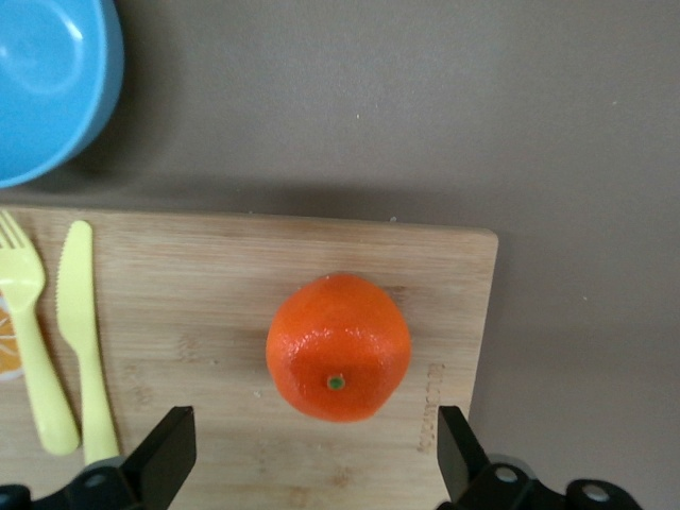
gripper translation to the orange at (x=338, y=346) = Right by 8 millimetres; up by 20 millimetres; forward by 28 millimetres.
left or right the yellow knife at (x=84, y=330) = Left.
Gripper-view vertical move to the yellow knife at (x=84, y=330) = Up.
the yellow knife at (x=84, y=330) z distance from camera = 238 millimetres.
